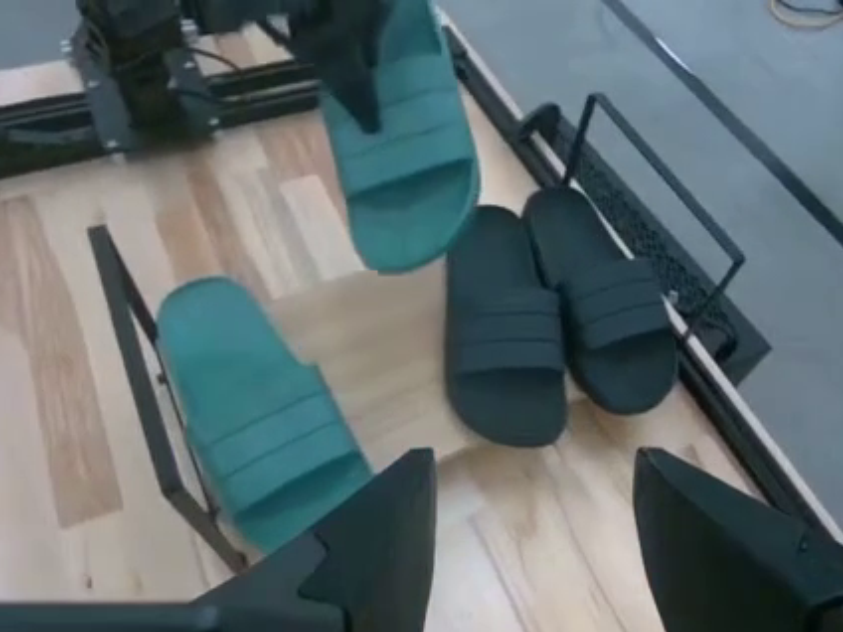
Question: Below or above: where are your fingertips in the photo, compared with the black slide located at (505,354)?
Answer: below

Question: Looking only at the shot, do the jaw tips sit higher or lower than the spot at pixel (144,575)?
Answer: higher

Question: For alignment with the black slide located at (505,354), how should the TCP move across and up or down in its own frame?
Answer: right: 1.1 centimeters / down: 11.7 centimeters

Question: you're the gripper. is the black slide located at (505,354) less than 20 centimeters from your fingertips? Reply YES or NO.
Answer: NO

